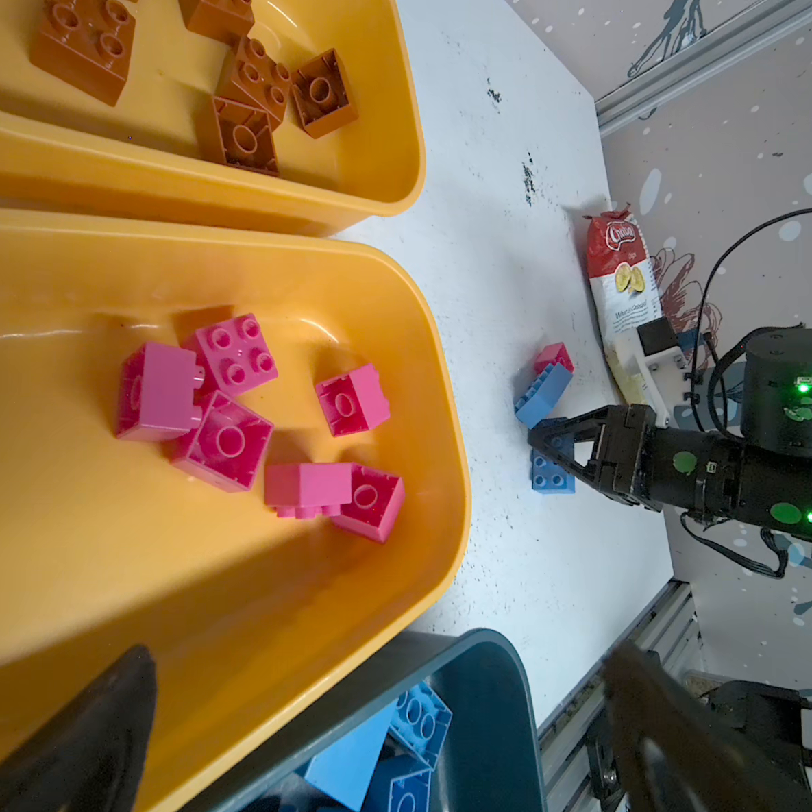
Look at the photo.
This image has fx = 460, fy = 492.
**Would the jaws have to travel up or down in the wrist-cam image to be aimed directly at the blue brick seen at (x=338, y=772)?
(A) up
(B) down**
B

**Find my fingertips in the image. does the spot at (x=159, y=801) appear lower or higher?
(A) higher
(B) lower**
B

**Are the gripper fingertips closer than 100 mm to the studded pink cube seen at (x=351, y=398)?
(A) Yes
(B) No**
B

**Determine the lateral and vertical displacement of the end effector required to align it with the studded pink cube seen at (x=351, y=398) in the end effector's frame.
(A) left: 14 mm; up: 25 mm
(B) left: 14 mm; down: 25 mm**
B

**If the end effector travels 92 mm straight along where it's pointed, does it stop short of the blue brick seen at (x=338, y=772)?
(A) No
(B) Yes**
A

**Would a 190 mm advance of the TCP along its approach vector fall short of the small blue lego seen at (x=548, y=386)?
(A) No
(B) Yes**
B

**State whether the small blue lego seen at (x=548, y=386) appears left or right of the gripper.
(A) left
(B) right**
B

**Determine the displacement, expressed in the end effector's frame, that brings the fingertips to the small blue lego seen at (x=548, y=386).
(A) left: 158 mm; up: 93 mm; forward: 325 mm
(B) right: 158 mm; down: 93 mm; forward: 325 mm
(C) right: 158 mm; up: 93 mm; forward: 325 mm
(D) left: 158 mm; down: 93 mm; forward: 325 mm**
B

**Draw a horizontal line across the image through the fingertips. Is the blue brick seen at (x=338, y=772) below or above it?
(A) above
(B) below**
B

